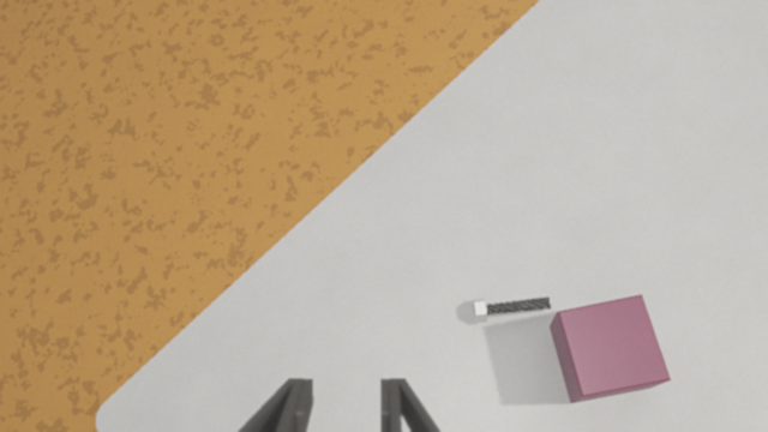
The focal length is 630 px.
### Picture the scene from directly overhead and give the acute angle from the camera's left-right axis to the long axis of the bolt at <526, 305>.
5°

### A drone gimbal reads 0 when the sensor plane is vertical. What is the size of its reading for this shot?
68°

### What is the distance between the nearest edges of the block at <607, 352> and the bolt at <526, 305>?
11 millimetres

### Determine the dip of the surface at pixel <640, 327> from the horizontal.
0°

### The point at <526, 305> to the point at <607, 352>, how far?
74 millimetres

